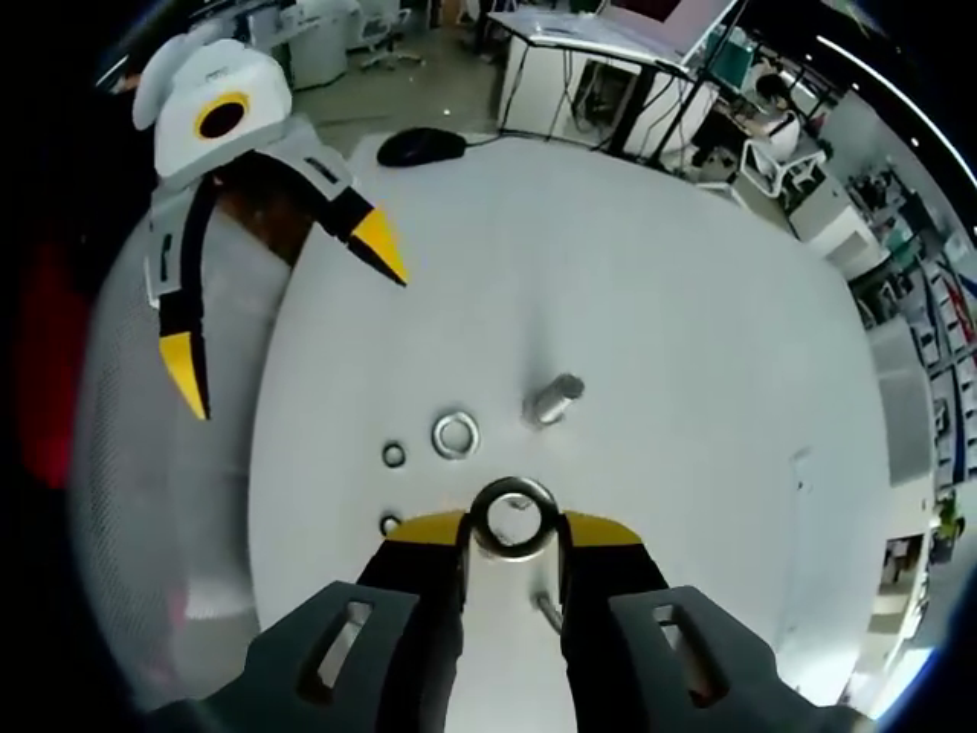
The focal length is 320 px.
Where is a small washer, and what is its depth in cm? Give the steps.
Position in the image: (455, 419)
Opposite edges: (456, 411), (456, 460)
Span in pixels = 460 - 411 = 49 px
True span ≈ 3.6 cm
Depth = focal length * true span / span in pixels = 320 * 3.6 / 49 = 23.5 cm
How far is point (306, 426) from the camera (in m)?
0.216
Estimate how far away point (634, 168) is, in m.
0.385
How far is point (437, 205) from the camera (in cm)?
30.3
